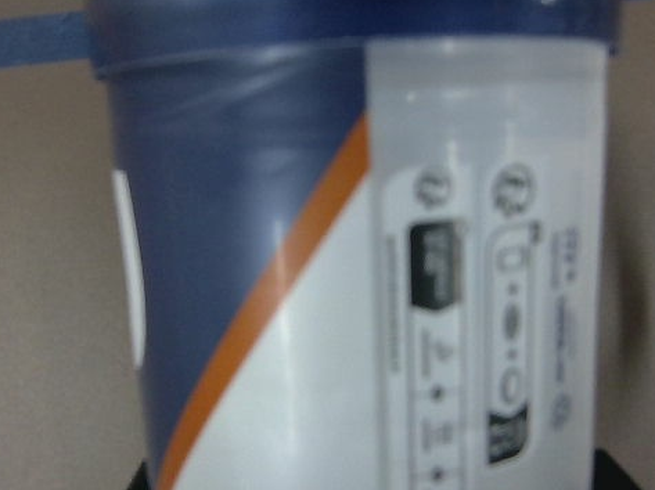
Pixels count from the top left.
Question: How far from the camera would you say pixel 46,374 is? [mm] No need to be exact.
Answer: Roughly 151 millimetres.

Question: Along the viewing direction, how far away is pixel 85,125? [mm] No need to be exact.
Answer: 140 millimetres or so.

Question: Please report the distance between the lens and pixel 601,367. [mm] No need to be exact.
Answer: It's 148 millimetres away.

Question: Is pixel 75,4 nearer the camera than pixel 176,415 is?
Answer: No.

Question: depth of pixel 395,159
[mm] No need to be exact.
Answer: 72 millimetres from the camera.

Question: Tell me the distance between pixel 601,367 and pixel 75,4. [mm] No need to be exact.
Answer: About 142 millimetres.

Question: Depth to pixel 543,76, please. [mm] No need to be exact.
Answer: 75 millimetres.

